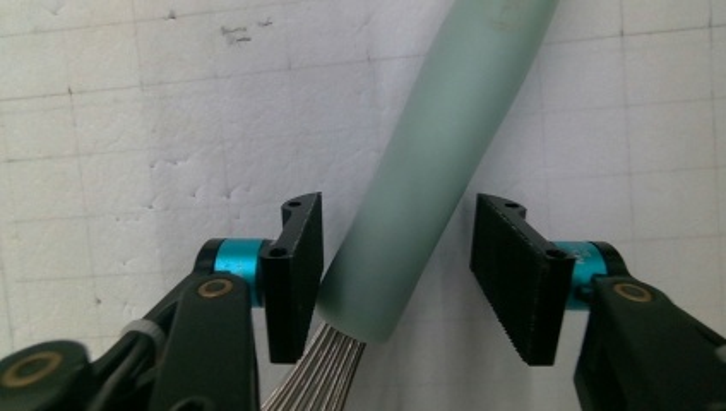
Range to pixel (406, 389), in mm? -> 115 mm.
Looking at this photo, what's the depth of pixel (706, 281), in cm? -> 10.8 cm.
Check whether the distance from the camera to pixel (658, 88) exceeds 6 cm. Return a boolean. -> True
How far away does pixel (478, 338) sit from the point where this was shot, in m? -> 0.113 m.
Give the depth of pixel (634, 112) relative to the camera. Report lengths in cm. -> 10.6 cm.
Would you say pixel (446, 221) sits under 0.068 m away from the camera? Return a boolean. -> False
